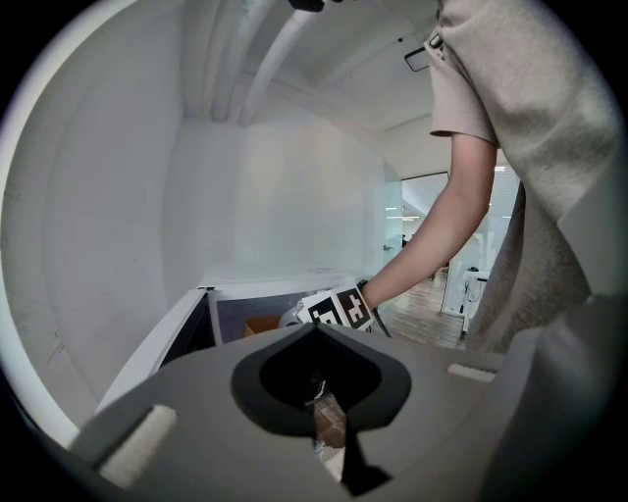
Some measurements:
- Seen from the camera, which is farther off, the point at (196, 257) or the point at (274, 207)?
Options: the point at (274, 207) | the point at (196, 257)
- the point at (274, 207)
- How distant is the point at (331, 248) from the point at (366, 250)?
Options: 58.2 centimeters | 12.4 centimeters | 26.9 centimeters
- 58.2 centimeters
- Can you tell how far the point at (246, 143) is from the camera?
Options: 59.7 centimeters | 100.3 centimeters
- 100.3 centimeters
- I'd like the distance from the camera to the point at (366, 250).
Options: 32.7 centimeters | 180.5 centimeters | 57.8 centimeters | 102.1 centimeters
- 180.5 centimeters
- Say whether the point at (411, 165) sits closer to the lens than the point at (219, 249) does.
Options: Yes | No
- No
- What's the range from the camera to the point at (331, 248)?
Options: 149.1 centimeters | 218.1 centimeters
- 149.1 centimeters
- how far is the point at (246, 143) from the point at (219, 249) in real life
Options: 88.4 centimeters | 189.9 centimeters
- 88.4 centimeters
